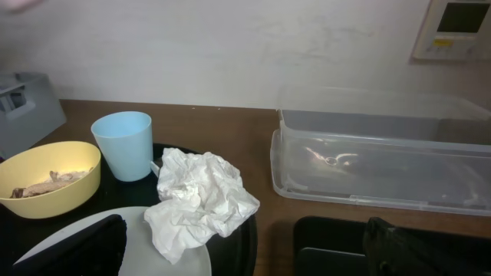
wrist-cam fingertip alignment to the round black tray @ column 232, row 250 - 1.2 cm left / 14.9 cm down
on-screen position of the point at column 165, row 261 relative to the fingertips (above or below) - below
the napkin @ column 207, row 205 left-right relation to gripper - left
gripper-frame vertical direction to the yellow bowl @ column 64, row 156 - down
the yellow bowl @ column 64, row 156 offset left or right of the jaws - 26.5 cm left
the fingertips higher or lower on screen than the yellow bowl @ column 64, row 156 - lower
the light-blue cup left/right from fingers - 18.5 cm left
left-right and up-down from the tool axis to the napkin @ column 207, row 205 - 4.0 cm left / 10.9 cm down
